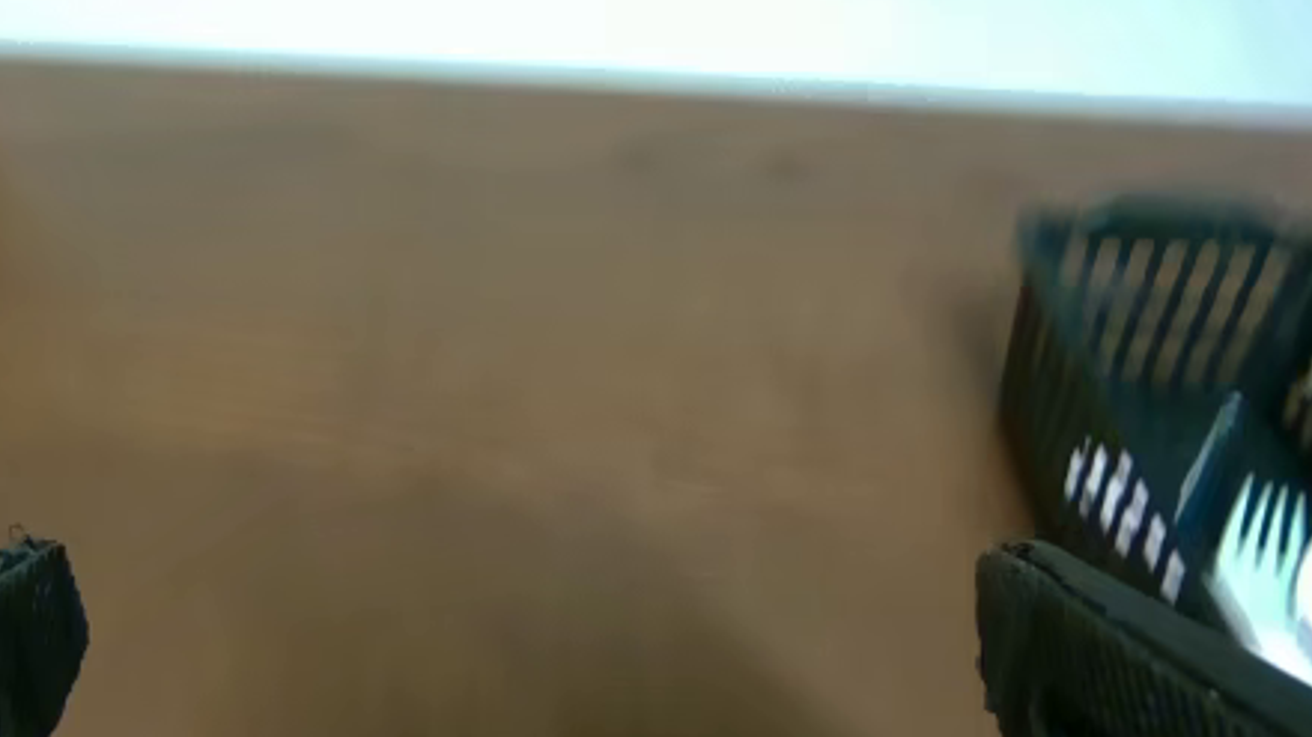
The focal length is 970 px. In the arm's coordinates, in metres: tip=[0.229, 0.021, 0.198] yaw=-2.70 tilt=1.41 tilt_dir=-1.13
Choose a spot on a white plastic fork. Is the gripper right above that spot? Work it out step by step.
White plastic fork: pixel (1256, 565)
Where the gripper would land: below the image
Gap right in the image: about 0.250 m
Gap up in the image: about 0.148 m
Image right, in the arm's axes = (cos(yaw), sin(yaw)) = (cos(-2.70), sin(-2.70)) = (-0.904, -0.427)
Image up, in the arm's axes = (-sin(yaw), cos(yaw)) = (0.427, -0.904)
Move = gap right * image right + gap up * image up = 0.250 * (-0.904, -0.427) + 0.148 * (0.427, -0.904) = (-0.163, -0.241) m
Target = tip + move = (0.229, 0.021) + (-0.163, -0.241) = (0.066, -0.220) m
Distance to move = sqrt((-0.163)^2 + (-0.241)^2) = 0.291 m
Lined up (within 0.02 m)? 0.291 >= 0.02, so no
